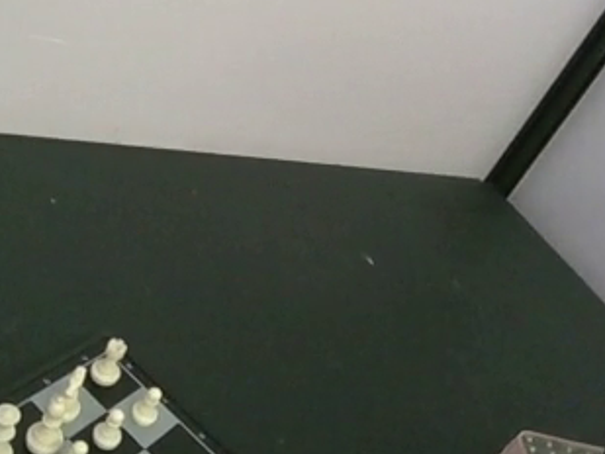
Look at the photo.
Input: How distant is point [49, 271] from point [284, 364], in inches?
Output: 7.1 in
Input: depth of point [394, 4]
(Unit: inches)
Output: 29.9 in
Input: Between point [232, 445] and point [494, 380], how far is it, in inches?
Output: 10.8 in
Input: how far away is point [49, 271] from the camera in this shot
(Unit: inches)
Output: 20.9 in
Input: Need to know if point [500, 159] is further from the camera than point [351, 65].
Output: yes
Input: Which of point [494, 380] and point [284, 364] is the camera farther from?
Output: point [494, 380]
